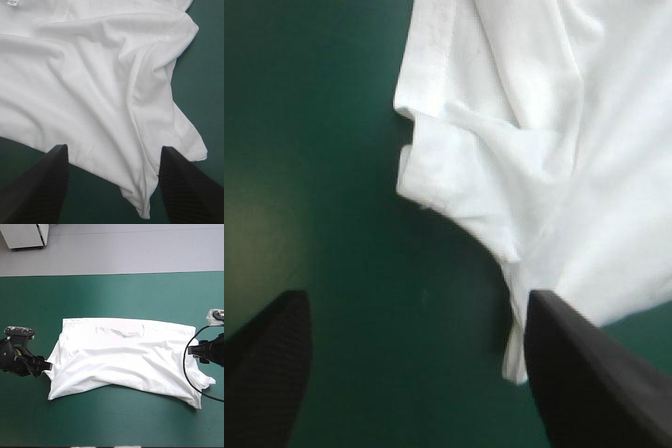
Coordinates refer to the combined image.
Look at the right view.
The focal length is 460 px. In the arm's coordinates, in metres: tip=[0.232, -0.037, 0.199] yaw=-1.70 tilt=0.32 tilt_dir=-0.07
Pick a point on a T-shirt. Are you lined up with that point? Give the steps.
T-shirt: pixel (571, 139)
Spot straight below the gripper: (424, 252)
Offset right in the picture ≈ 0.074 m
Offset up in the picture ≈ 0.056 m
Picture right, in the arm's axes = (cos(yaw), sin(yaw)) = (cos(-1.70), sin(-1.70)) = (-0.129, -0.992)
Picture up, in the arm's axes = (-sin(yaw), cos(yaw)) = (0.992, -0.129)
Move = offset right * picture right + offset up * picture up = 0.074 * (-0.129, -0.992) + 0.056 * (0.992, -0.129) = (0.046, -0.081) m
New position = tip + move = (0.232, -0.037) + (0.046, -0.081) = (0.278, -0.118) m
Length of the move = sqrt(0.046^2 + (-0.081)^2) = 0.093 m
Lined up (within 0.02 m)? 0.093 >= 0.02, so no
